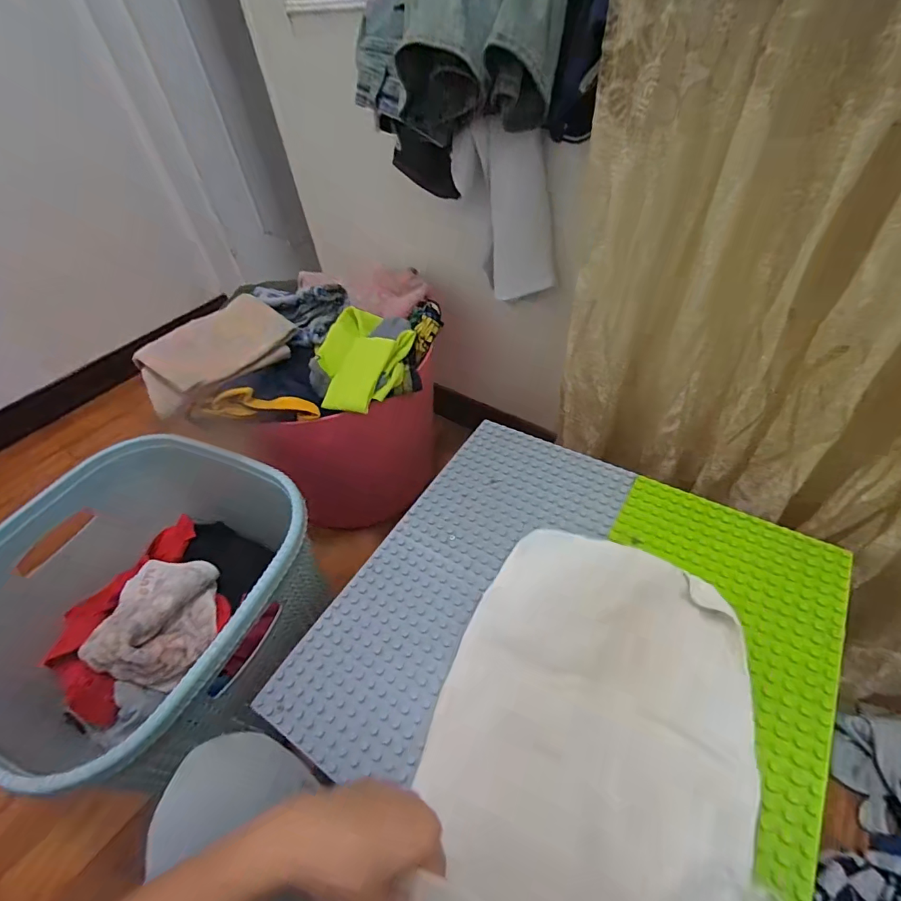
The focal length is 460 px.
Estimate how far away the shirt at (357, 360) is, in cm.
76.7
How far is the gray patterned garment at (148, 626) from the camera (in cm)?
69.7
